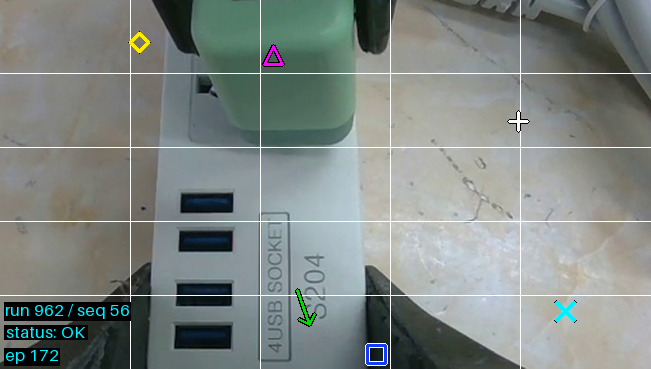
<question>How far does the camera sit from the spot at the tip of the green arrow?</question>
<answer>Approx. 120 millimetres.</answer>
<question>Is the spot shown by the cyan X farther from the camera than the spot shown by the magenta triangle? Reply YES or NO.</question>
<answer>YES.</answer>
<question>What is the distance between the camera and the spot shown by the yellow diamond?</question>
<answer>Approx. 178 millimetres.</answer>
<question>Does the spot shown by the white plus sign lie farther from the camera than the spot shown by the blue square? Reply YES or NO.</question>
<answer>YES.</answer>
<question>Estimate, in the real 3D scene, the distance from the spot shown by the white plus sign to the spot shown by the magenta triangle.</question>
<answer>Approx. 112 millimetres.</answer>
